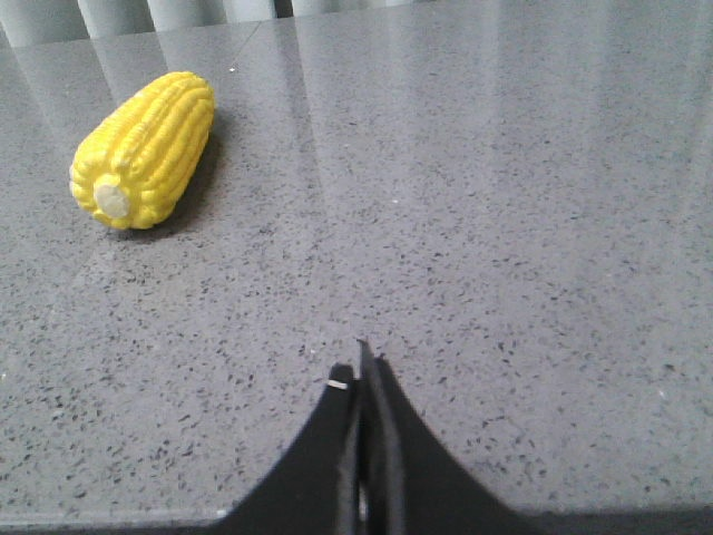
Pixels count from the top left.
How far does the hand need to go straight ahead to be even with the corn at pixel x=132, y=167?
15.2 centimetres
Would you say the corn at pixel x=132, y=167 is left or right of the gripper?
left
